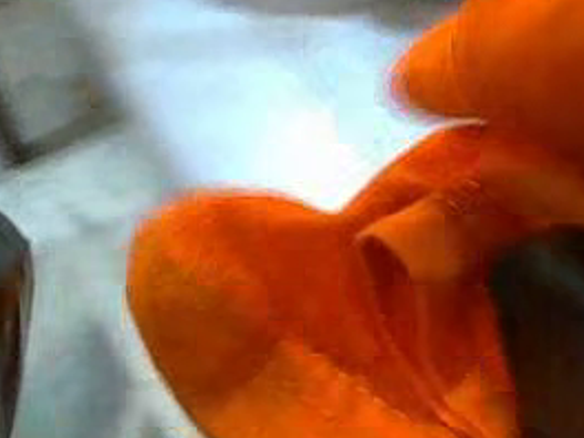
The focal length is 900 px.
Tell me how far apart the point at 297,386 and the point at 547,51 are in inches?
1.81

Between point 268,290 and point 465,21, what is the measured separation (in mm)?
36

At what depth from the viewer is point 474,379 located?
104mm

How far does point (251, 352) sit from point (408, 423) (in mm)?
19

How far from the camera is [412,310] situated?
10.6cm

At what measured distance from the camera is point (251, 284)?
0.102 meters

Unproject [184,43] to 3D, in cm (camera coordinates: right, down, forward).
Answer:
(-2.0, -3.2, 16.5)

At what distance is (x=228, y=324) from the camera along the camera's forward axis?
10.2cm

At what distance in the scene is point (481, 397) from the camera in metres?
0.102

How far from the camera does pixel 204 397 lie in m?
0.106

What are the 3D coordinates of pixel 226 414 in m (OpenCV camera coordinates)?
(-0.008, 0.023, 0.105)

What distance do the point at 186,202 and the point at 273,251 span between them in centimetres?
1.2

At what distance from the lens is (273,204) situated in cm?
10.6

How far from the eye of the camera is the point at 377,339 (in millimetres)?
106

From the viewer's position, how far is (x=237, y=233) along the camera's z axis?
10.3 centimetres

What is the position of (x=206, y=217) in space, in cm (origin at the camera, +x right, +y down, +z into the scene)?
(-1.0, 0.0, 10.2)
